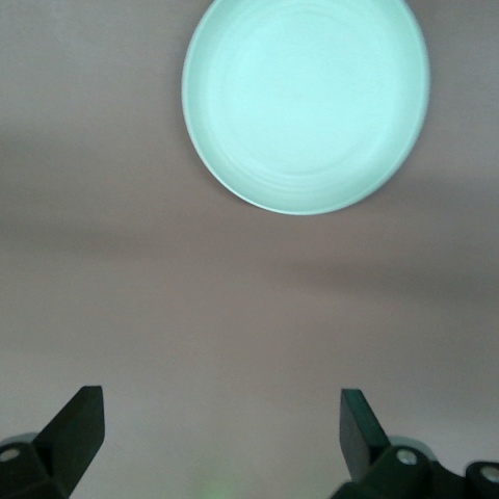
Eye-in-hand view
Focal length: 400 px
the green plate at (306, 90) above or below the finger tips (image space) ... above
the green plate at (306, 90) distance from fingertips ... 0.324 metres
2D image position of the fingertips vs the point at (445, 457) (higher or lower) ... higher
